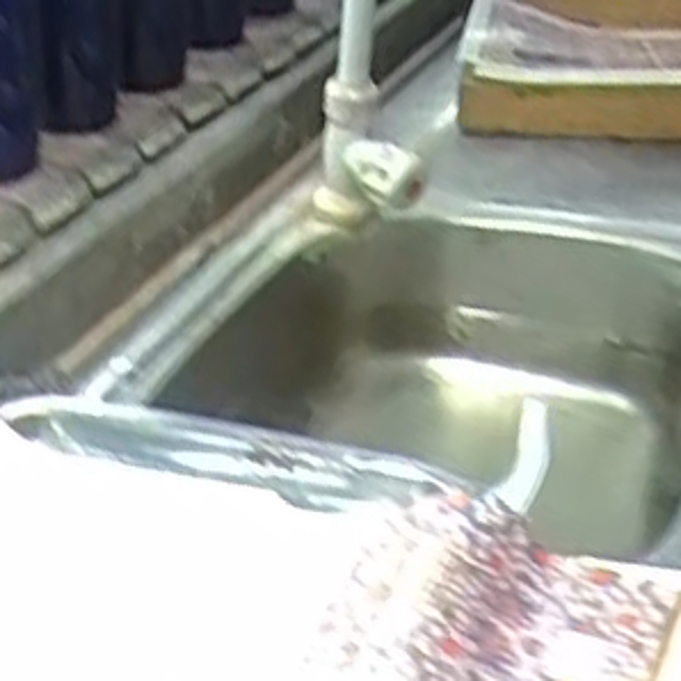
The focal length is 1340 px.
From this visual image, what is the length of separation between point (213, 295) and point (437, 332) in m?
0.216

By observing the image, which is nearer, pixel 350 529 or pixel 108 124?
pixel 350 529

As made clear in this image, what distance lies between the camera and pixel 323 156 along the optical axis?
0.981m

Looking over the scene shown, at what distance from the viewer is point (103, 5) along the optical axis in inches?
42.72

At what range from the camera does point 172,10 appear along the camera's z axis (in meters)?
1.202

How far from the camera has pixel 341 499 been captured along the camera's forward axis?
2.034 feet

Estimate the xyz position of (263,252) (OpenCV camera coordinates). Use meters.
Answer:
(-0.053, -0.061, 0.941)

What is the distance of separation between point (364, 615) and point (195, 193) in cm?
54.2

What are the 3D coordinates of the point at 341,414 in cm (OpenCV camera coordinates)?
(0.1, 5.5, 100.3)

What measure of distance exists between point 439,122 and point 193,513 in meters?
0.584

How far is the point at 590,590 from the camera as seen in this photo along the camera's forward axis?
22.57 inches

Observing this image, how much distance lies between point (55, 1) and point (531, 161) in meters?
0.394

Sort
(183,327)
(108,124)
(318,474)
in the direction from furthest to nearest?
(108,124), (183,327), (318,474)

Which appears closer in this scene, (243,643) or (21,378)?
(243,643)

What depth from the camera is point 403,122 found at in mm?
1164

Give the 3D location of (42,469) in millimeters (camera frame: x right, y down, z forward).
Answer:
(-148, 64, 657)

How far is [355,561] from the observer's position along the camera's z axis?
0.575 metres

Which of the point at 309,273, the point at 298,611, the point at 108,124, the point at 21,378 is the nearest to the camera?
the point at 298,611

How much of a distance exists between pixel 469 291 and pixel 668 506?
0.236 meters

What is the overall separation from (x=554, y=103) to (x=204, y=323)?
1.744ft

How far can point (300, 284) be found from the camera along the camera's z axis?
947mm

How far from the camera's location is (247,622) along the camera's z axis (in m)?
0.572

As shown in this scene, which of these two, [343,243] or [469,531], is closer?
[469,531]
